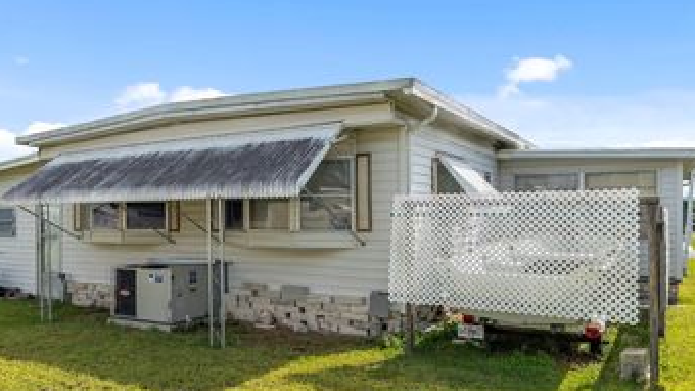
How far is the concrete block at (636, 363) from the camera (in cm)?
523.4
